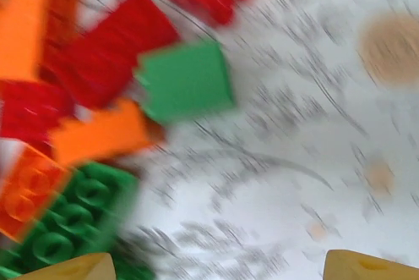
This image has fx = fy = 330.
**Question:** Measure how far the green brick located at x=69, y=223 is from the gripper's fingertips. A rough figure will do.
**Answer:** 93 millimeters

